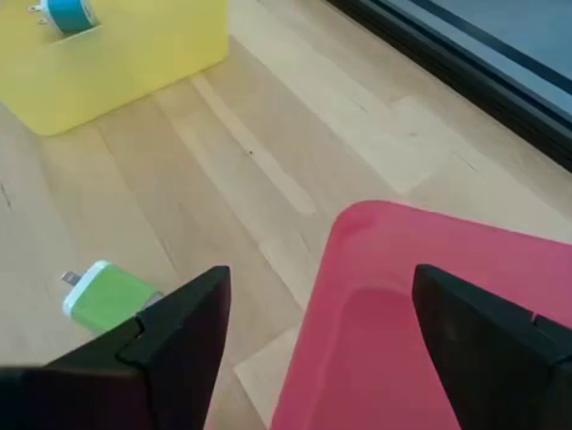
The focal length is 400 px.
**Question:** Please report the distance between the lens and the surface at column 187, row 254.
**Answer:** Its depth is about 24.1 cm.

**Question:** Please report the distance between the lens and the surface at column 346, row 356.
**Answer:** Its depth is about 20.3 cm.

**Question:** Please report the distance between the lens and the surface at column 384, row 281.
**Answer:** Its depth is about 21.9 cm.

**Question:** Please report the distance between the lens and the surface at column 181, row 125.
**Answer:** Its depth is about 30.1 cm.

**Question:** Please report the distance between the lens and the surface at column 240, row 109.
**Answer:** Its depth is about 30.6 cm.

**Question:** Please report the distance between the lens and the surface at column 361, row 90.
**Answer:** Its depth is about 30.9 cm.

